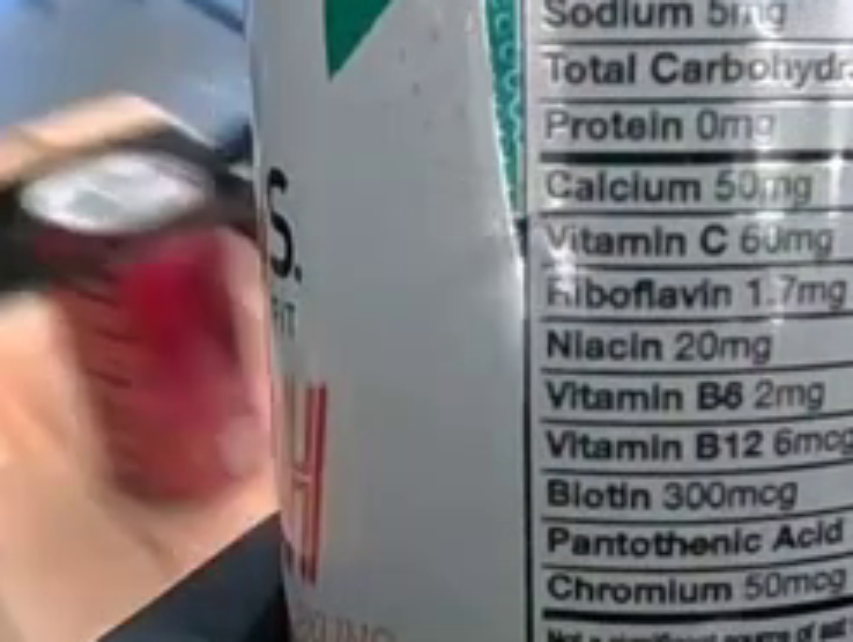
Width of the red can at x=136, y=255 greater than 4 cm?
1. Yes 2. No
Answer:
1. Yes
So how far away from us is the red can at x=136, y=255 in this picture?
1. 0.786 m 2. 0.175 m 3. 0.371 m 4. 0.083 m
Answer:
3. 0.371 m
